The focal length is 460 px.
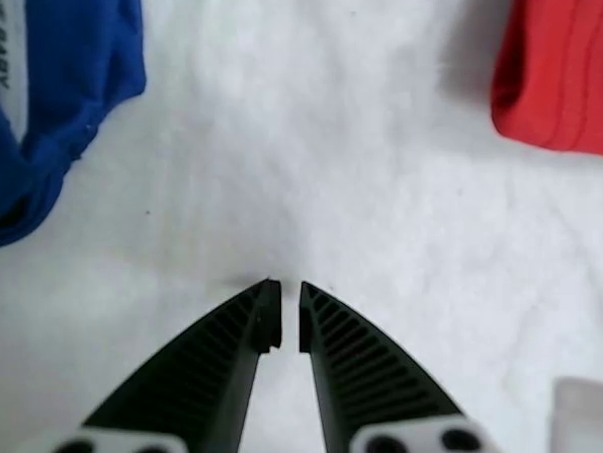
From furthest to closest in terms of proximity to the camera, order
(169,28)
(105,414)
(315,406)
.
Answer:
(315,406) > (169,28) > (105,414)

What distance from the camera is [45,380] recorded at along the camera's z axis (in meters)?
0.14

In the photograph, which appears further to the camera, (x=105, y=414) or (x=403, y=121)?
(x=403, y=121)

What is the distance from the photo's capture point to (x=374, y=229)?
0.12 metres

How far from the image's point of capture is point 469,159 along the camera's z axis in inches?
4.58

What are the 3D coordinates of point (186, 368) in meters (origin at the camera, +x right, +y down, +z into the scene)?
(-0.023, 0.028, 0.090)

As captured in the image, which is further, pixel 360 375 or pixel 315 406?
pixel 315 406

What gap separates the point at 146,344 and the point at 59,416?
0.134 feet

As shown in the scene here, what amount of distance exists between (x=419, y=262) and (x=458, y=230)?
14 millimetres

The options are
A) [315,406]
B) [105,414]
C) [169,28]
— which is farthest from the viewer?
[315,406]

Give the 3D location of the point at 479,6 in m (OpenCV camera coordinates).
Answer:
(0.041, -0.050, 0.105)

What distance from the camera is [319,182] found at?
11.9cm

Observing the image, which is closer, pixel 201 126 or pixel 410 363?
pixel 410 363

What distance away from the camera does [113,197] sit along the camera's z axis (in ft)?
0.40

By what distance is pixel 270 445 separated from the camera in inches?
5.77

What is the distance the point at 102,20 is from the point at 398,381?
9.4 centimetres

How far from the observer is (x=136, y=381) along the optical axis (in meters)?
0.09

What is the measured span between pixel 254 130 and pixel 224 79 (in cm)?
1.4

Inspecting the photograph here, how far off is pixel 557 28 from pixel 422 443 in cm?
8.5

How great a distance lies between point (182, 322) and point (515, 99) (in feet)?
0.34

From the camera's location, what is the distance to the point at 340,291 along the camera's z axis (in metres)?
0.13

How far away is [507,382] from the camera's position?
13.7 cm

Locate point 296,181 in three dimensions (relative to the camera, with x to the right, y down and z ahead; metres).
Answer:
(-0.001, -0.012, 0.119)
